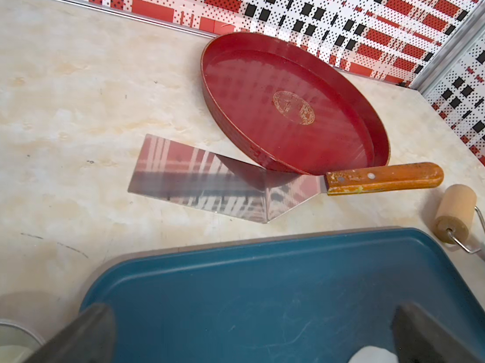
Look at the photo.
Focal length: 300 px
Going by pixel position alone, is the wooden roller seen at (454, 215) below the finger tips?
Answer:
nope
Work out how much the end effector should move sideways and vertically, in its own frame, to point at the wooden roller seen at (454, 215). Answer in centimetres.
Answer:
right: 25.6 centimetres, then down: 14.3 centimetres
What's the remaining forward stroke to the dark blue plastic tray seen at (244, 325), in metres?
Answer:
0.078 metres
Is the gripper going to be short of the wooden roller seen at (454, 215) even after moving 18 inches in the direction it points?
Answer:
nope
